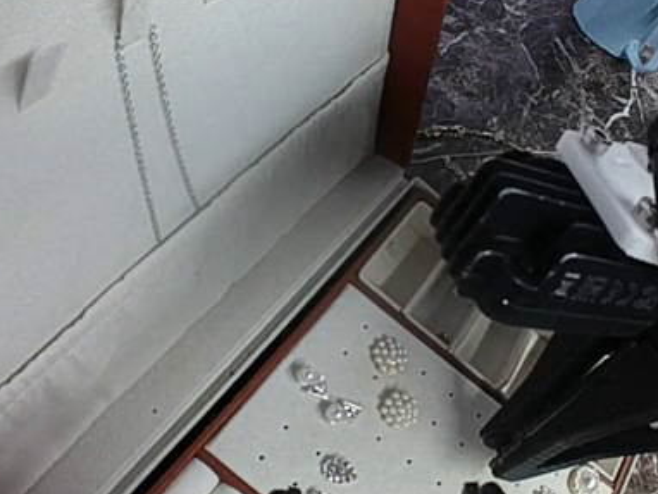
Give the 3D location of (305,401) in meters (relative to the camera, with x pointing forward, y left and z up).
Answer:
(0.207, 0.009, -0.055)

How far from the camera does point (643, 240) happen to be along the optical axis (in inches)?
3.86

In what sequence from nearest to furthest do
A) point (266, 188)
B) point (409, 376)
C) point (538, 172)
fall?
point (538, 172), point (266, 188), point (409, 376)

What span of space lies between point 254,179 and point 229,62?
2.01 inches

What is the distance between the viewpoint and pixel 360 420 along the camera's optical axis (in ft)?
0.687

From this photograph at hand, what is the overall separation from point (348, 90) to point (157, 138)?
0.096m

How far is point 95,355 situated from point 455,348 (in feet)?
0.464

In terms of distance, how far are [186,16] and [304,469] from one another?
0.148 m

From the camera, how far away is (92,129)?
0.120 meters

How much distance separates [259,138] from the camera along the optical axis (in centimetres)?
18.5

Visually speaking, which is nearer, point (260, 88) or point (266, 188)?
point (260, 88)

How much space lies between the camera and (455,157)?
14.66 inches

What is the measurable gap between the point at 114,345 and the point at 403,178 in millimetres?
157

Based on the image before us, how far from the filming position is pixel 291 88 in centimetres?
18.5

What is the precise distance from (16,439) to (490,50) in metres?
0.423

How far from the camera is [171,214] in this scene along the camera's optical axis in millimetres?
166

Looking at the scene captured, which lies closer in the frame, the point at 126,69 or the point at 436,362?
the point at 126,69

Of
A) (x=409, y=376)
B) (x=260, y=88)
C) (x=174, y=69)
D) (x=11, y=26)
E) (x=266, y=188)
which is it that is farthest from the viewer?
(x=409, y=376)

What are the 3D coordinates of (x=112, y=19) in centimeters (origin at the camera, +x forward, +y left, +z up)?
(10.7, 4.4, 4.4)

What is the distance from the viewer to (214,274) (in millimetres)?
203

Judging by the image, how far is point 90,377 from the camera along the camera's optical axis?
0.540ft

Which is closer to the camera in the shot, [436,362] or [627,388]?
[627,388]

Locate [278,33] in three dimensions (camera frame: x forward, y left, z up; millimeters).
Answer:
(160, 15, 60)
